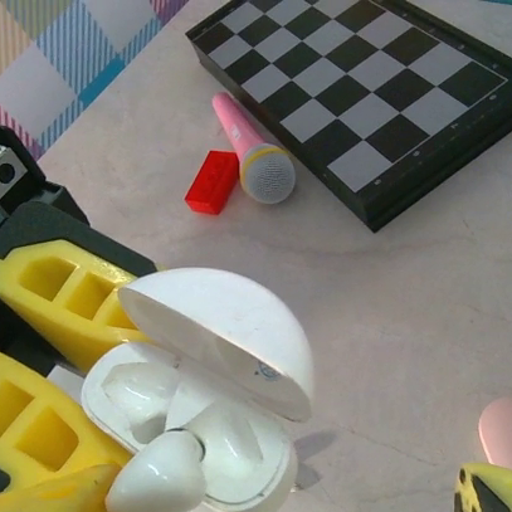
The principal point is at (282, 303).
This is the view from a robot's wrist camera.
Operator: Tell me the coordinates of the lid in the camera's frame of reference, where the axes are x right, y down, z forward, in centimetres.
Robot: (-1.2, 0.7, 9.2)
